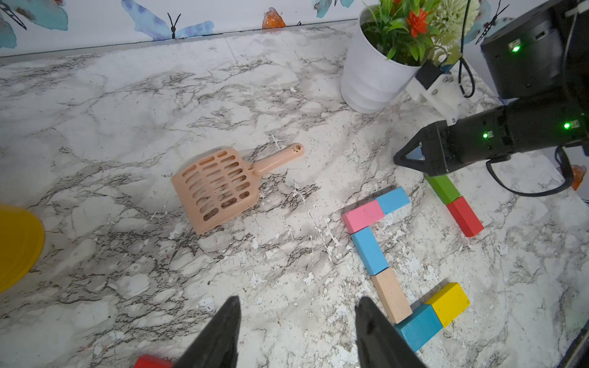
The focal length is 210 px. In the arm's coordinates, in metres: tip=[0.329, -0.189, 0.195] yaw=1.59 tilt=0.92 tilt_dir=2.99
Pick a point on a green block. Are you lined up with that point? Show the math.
Green block: pixel (440, 183)
Going straight down, the gripper lands at: (265, 294)
Gap right in the picture ≈ 0.296 m
Gap up in the picture ≈ 0.164 m
Picture right, in the arm's axes = (cos(yaw), sin(yaw)) = (cos(1.59), sin(1.59)) = (-0.019, 1.000)
Picture up, in the arm's axes = (-sin(yaw), cos(yaw)) = (-1.000, -0.019)
Move = gap right * picture right + gap up * picture up = 0.296 * (-0.019, 1.000) + 0.164 * (-1.000, -0.019) = (-0.170, 0.293) m
New position = tip + move = (0.329, -0.189) + (-0.170, 0.293) = (0.159, 0.104) m
Length of the move = sqrt((-0.170)^2 + 0.293^2) = 0.339 m
Lined up (within 0.02 m)? 0.339 >= 0.02, so no
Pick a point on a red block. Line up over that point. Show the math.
Red block: pixel (469, 223)
Going straight down, the gripper lands at: (265, 294)
Gap right in the picture ≈ 0.334 m
Gap up in the picture ≈ 0.100 m
Picture right, in the arm's axes = (cos(yaw), sin(yaw)) = (cos(1.59), sin(1.59)) = (-0.019, 1.000)
Picture up, in the arm's axes = (-sin(yaw), cos(yaw)) = (-1.000, -0.019)
Move = gap right * picture right + gap up * picture up = 0.334 * (-0.019, 1.000) + 0.100 * (-1.000, -0.019) = (-0.106, 0.332) m
New position = tip + move = (0.329, -0.189) + (-0.106, 0.332) = (0.223, 0.143) m
Length of the move = sqrt((-0.106)^2 + 0.332^2) = 0.349 m
Lined up before the move (within 0.02 m)? 0.349 >= 0.02, so no
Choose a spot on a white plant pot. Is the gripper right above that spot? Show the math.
White plant pot: pixel (375, 78)
Going straight down, the gripper lands at: (265, 294)
Gap right in the picture ≈ 0.145 m
Gap up in the picture ≈ 0.284 m
Picture right, in the arm's axes = (cos(yaw), sin(yaw)) = (cos(1.59), sin(1.59)) = (-0.019, 1.000)
Picture up, in the arm's axes = (-sin(yaw), cos(yaw)) = (-1.000, -0.019)
Move = gap right * picture right + gap up * picture up = 0.145 * (-0.019, 1.000) + 0.284 * (-1.000, -0.019) = (-0.287, 0.140) m
New position = tip + move = (0.329, -0.189) + (-0.287, 0.140) = (0.042, -0.049) m
Length of the move = sqrt((-0.287)^2 + 0.140^2) = 0.319 m
Lined up (within 0.02 m)? 0.319 >= 0.02, so no
